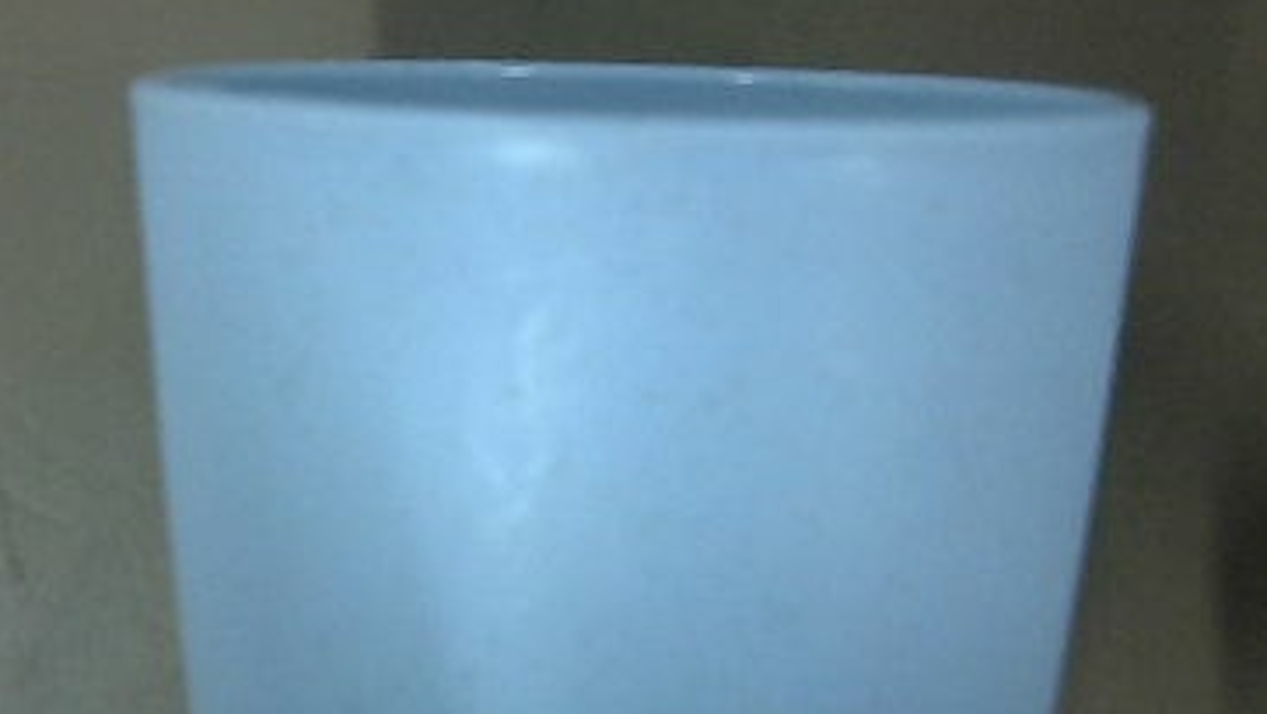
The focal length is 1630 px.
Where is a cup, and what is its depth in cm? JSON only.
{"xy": [635, 418], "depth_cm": 9.9}
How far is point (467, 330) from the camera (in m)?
0.099
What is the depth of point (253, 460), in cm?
11.1
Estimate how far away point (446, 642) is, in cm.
10.6
